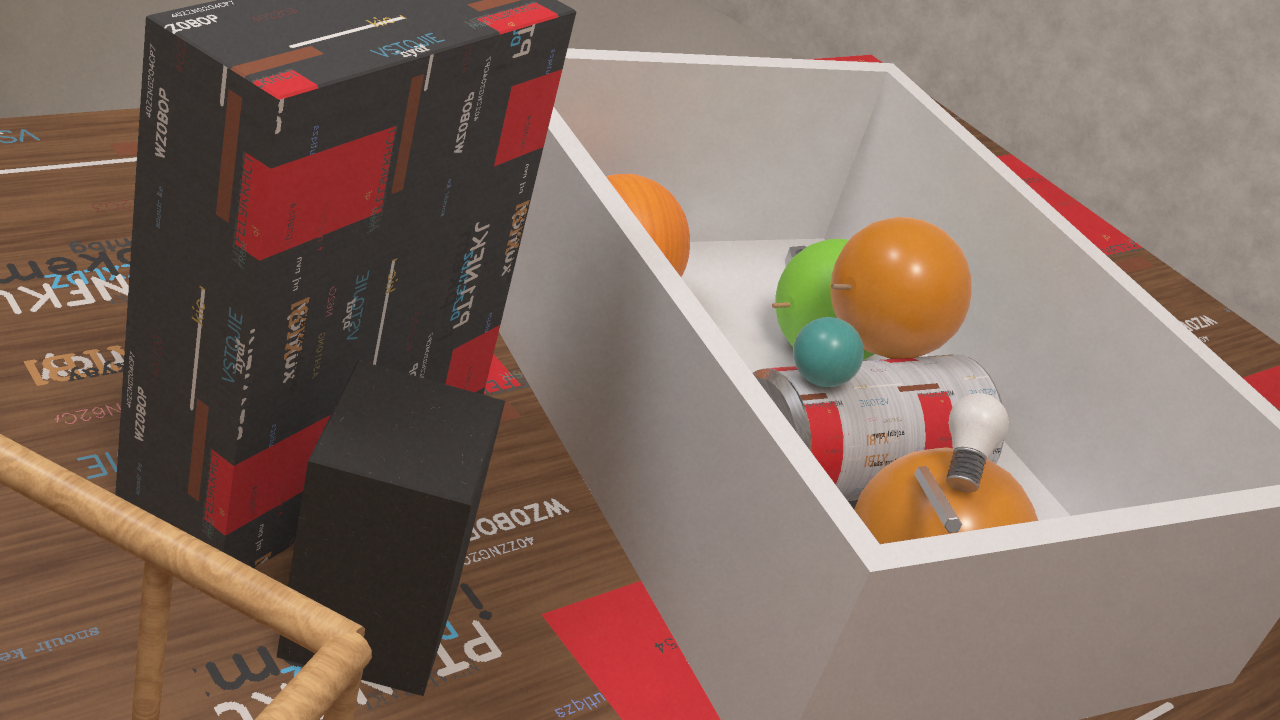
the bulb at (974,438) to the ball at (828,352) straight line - 8.0 centimetres
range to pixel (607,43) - 324.1 centimetres
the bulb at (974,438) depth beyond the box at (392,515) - 9.2 centimetres
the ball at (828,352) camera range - 64.3 centimetres
